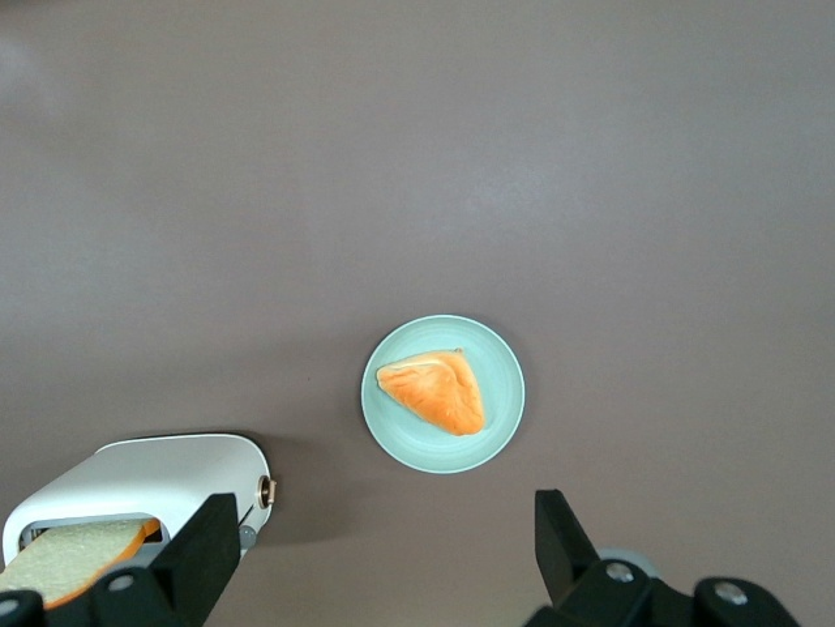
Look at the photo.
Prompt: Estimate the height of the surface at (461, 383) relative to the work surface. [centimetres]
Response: 2.9

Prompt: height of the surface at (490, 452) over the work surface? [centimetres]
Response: 1.7

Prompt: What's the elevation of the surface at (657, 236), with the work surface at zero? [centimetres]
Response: 0.0

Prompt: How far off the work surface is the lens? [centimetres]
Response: 62.1

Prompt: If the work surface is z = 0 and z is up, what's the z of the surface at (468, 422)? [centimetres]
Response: 3.2

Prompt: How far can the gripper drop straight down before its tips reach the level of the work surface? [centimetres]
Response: 47.4

